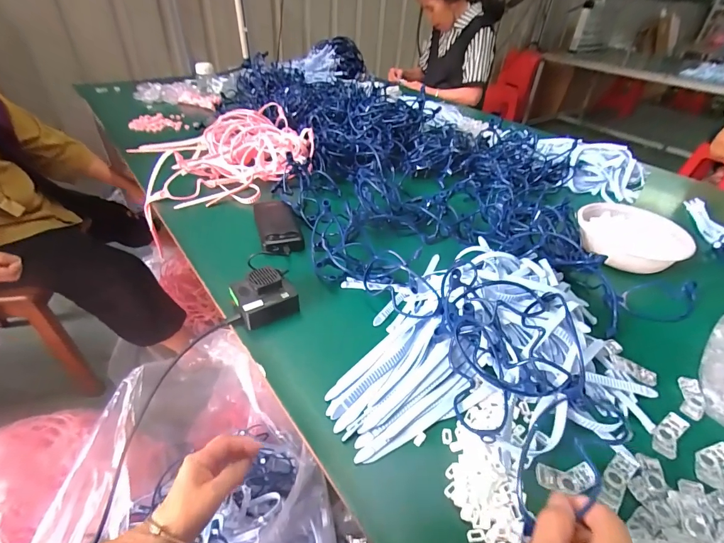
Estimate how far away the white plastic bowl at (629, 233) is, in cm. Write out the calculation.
Edge pixels: (576, 218), (695, 251)
Actual size ≈ 23.4 cm
Size in pixels = sqrt((695 - 576)^2 + (251 - 218)^2) = 123 px
Focal length ≈ 370 px
Distance = focal length * actual size / size in pixels = 370 * 23.4 / 123 = 70.4 cm
